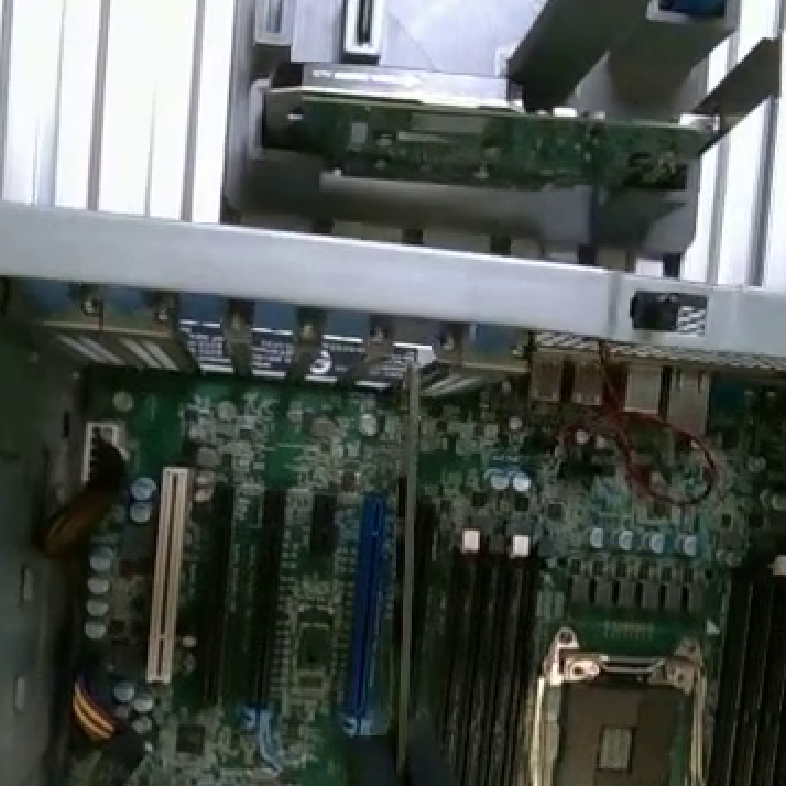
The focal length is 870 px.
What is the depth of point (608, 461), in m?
0.37
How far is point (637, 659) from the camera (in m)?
0.37
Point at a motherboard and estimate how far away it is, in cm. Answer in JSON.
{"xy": [509, 560], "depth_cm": 36.5}
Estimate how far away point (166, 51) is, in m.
0.36
